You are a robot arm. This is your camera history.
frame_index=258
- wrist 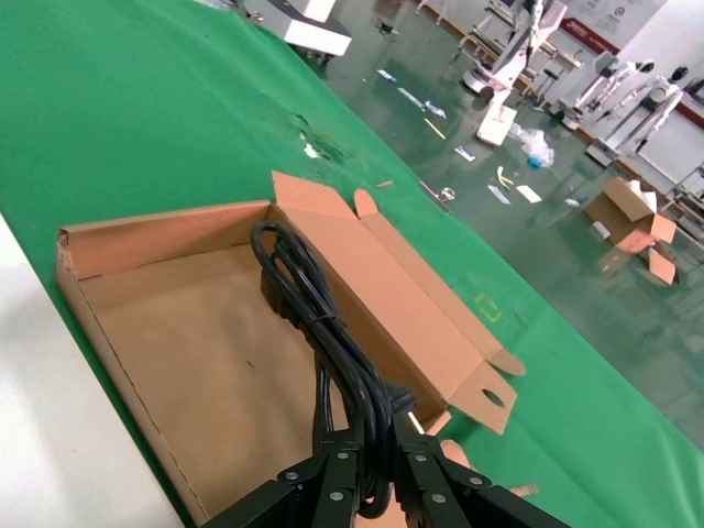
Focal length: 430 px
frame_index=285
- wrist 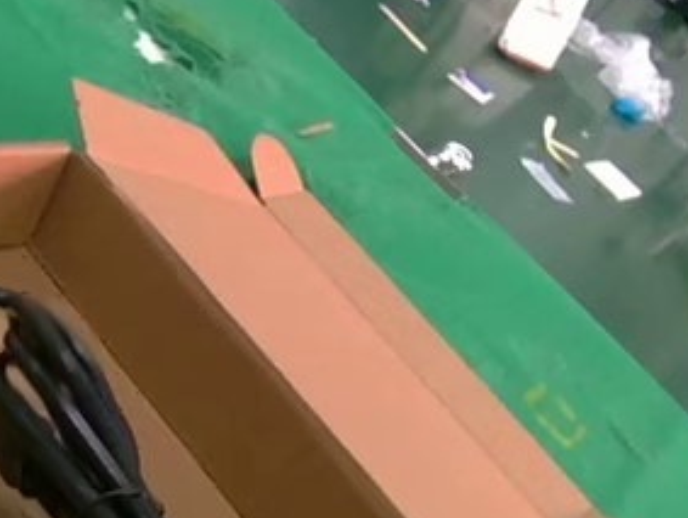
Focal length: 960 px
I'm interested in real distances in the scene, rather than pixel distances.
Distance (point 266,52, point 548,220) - 2.6 m
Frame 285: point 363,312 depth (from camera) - 0.5 m
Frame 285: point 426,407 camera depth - 0.5 m
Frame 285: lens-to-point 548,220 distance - 3.2 m
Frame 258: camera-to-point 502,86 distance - 5.1 m
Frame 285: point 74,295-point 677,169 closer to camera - point 74,295
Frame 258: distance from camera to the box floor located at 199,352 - 0.3 m
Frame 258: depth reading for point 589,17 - 6.5 m
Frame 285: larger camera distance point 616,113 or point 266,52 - point 616,113
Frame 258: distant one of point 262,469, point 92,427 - point 262,469
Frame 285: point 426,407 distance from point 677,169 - 4.3 m
